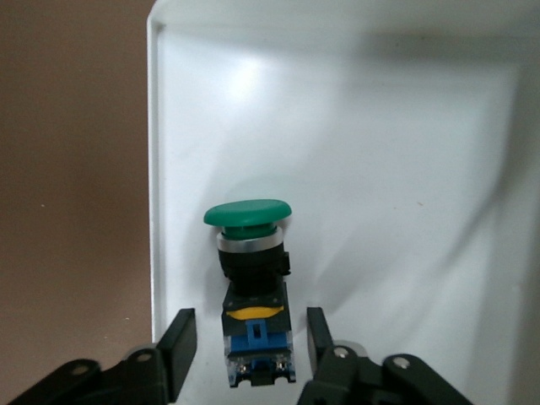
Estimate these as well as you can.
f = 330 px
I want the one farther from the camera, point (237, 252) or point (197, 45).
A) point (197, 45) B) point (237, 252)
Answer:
A
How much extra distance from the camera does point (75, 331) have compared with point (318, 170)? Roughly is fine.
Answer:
4 cm.
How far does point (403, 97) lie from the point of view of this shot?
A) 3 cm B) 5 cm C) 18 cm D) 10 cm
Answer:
C
